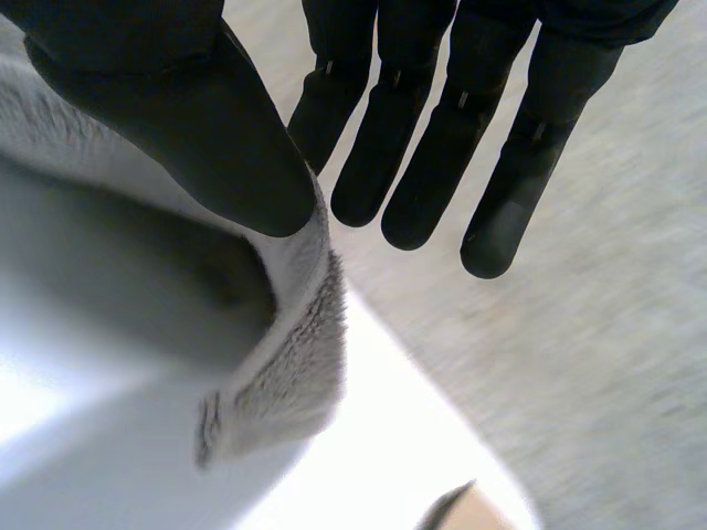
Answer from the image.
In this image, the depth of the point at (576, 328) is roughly 0.533 m.
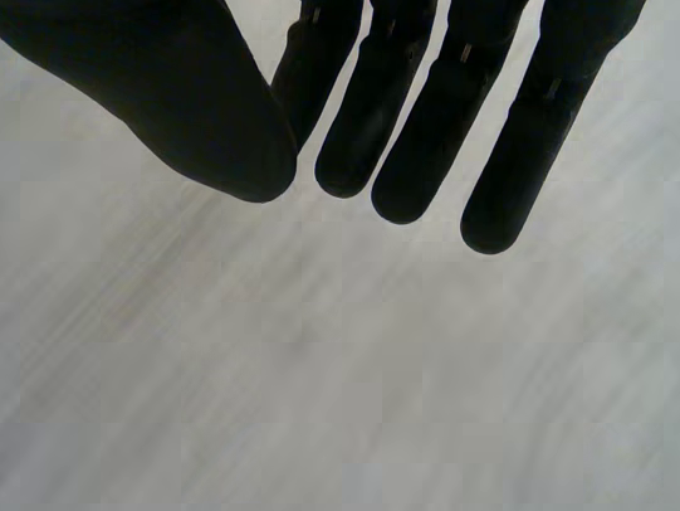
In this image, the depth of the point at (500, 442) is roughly 0.516 m.
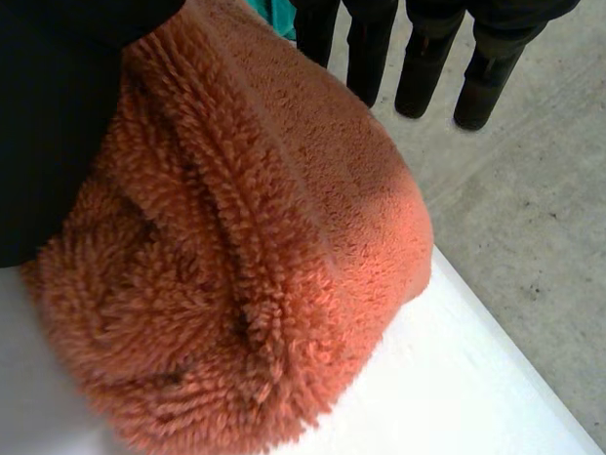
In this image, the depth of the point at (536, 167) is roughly 0.601 m.
